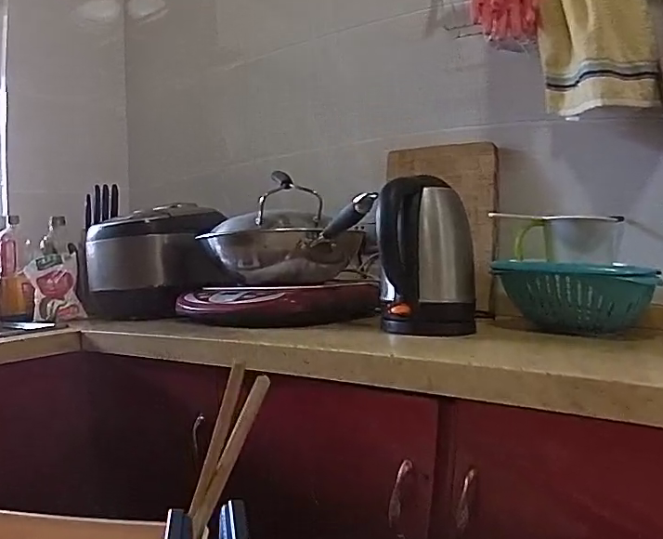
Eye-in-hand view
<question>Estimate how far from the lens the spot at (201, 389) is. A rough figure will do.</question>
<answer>Approximately 839 mm</answer>
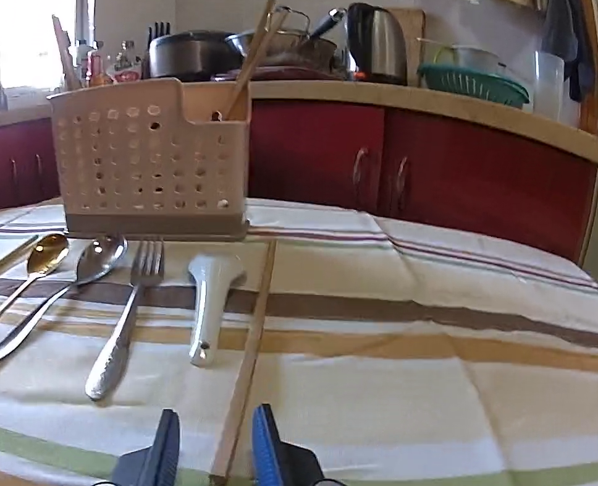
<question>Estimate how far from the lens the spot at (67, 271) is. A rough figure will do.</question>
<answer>Approximately 253 mm</answer>
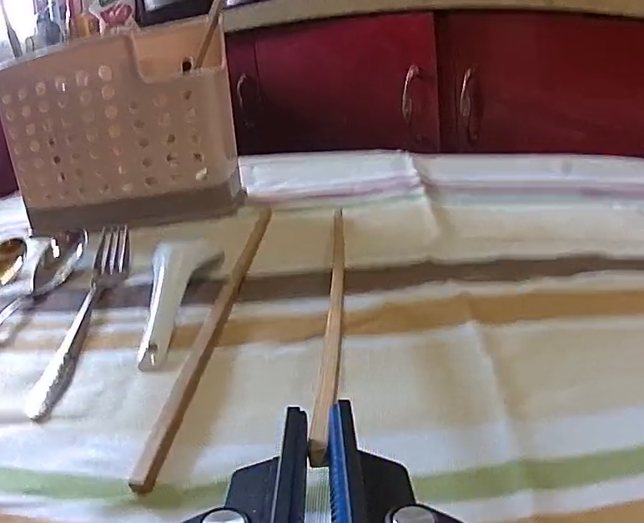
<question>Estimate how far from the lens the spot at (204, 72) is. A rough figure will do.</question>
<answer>Approximately 325 mm</answer>
